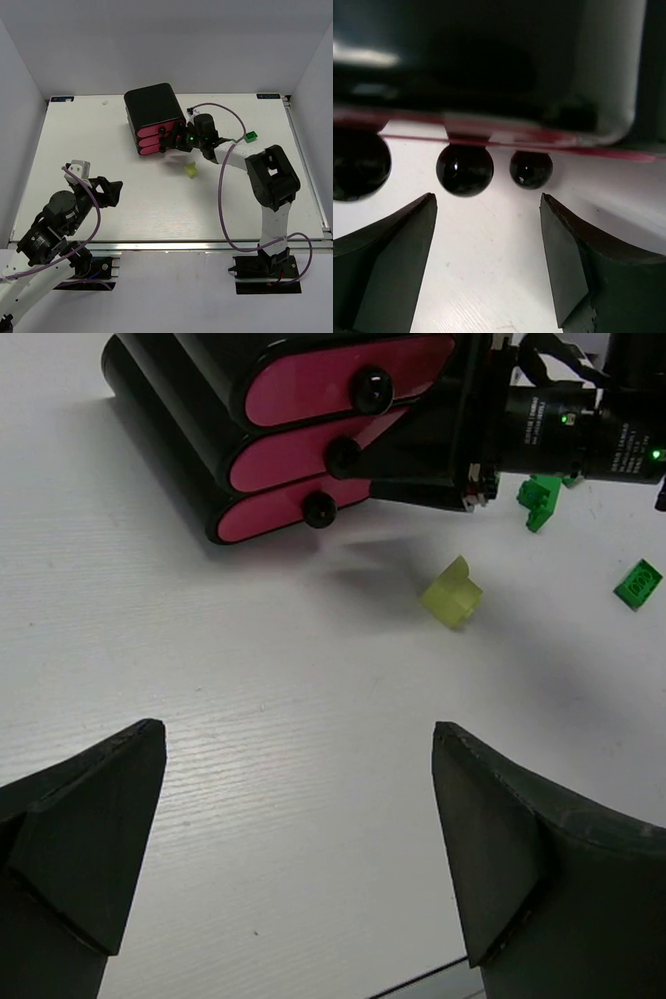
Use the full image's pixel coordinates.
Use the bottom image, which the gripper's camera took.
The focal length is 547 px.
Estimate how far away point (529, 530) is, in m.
0.587
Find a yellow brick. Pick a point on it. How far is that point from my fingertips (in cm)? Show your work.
Where the fingertips would meet: at (295, 732), depth: about 14.9 cm
Yellow brick: at (452, 592), depth: about 47.0 cm
Forward = object depth - fingertip depth = 47.0 - 14.9 = 32.1 cm
Right of the fingertips: about 12.4 cm
Down from the fingertips: about -8.4 cm
Straight-line distance = sqrt(forward^2 + right^2 + down^2) = sqrt(32.1^2 + 12.4^2 + (-8.4)^2) = 35.4 cm
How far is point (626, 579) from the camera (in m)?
0.584
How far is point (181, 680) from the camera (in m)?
0.395
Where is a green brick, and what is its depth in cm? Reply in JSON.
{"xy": [640, 583], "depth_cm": 58.9}
